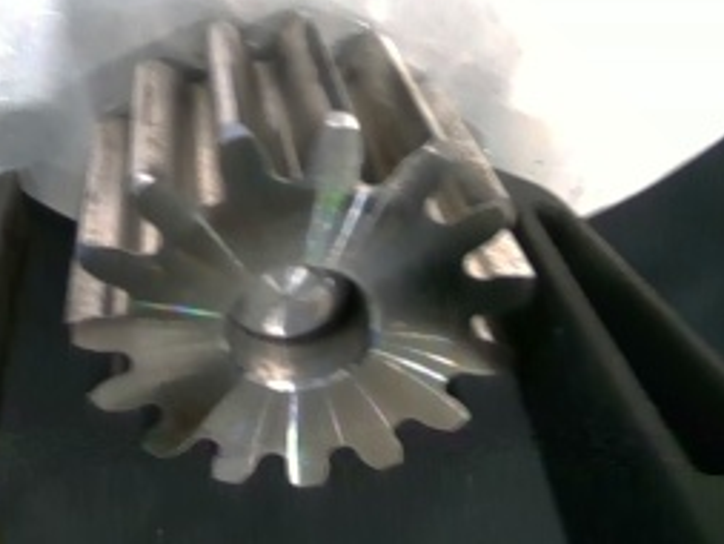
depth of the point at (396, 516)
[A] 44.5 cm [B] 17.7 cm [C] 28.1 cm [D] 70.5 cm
[B] 17.7 cm
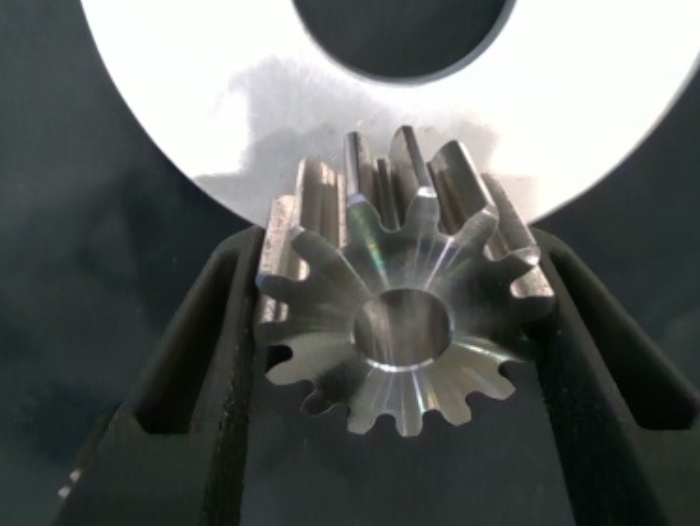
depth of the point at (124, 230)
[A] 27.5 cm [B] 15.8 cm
[B] 15.8 cm
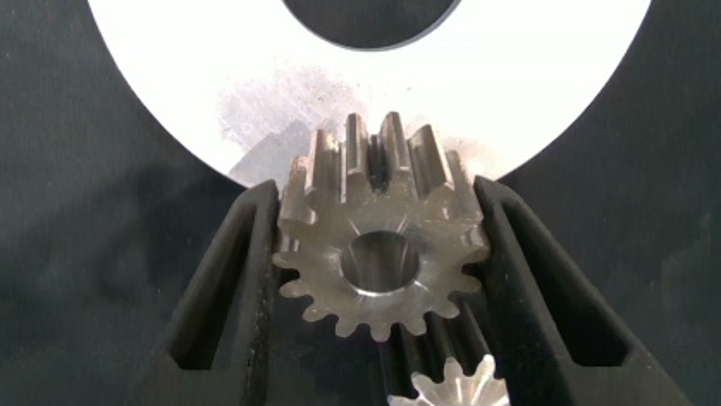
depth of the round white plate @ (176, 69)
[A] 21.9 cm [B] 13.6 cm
[B] 13.6 cm
